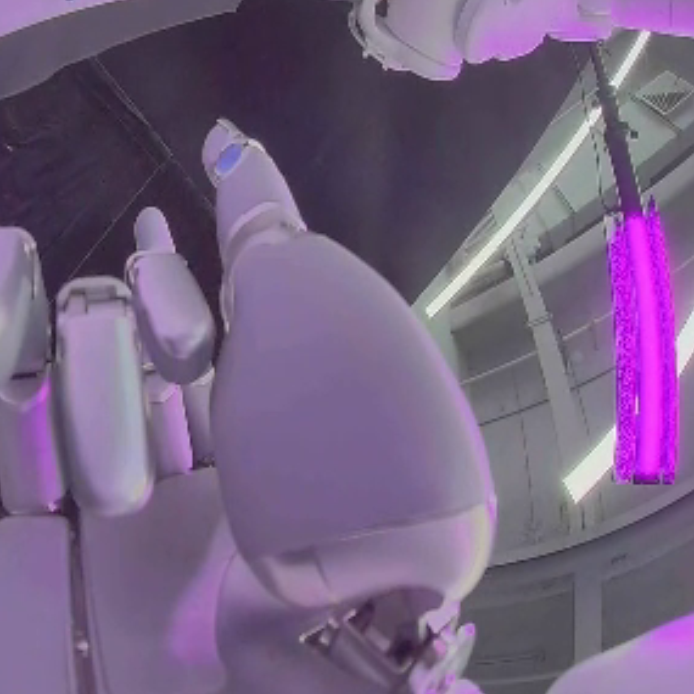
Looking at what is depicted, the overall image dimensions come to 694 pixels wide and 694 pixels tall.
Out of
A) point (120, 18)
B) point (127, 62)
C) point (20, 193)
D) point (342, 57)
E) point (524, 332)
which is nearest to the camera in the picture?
point (120, 18)

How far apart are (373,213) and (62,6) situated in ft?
3.510

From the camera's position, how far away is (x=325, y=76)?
2.744 feet

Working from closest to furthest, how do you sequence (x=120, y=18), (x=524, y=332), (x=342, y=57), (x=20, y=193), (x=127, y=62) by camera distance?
(x=120, y=18)
(x=20, y=193)
(x=127, y=62)
(x=342, y=57)
(x=524, y=332)

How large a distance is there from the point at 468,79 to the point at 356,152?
46.5 centimetres

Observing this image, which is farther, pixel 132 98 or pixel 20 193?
pixel 132 98

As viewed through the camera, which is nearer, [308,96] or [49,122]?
[49,122]

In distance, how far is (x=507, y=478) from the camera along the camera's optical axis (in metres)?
2.690

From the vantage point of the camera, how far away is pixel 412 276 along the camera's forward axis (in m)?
1.339

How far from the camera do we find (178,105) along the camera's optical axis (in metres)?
0.721

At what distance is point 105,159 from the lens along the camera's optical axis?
0.578m

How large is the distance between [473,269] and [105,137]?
2.422m

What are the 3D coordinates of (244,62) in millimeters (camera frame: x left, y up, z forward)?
(255, 637, 735)

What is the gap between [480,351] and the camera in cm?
296.8

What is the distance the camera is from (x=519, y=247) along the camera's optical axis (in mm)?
2748

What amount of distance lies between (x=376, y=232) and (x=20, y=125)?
3.689 feet

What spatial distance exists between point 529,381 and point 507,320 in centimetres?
47.1

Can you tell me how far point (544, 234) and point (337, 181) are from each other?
9.204 feet

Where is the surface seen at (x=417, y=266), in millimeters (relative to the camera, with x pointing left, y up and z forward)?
(-290, 249, 1319)

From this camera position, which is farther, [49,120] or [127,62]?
[127,62]

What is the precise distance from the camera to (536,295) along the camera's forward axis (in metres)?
2.533

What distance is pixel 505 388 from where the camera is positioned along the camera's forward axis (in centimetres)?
290.5

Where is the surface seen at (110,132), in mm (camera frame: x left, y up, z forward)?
(568, 418, 582)
